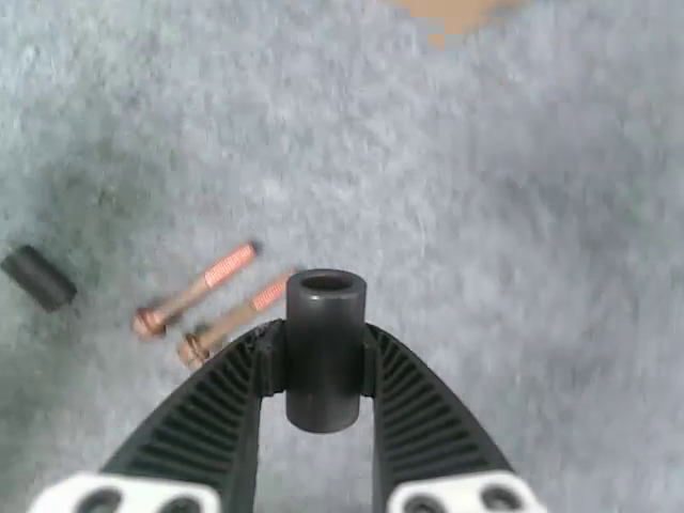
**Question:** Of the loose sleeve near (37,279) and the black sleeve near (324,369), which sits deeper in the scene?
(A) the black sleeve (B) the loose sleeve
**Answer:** B

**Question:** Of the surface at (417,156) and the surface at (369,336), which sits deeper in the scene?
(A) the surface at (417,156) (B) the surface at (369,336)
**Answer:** A

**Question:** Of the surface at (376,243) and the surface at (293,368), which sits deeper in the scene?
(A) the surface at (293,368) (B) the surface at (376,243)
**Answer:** B

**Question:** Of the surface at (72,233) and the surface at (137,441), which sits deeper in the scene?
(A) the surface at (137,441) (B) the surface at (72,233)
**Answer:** B

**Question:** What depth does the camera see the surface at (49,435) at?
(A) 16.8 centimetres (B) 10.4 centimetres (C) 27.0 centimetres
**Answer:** C

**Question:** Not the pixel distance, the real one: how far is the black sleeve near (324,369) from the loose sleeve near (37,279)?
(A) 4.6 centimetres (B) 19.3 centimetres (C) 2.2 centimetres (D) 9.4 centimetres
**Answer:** B

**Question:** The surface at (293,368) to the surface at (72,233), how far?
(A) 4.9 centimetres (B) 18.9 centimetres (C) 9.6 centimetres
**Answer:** B

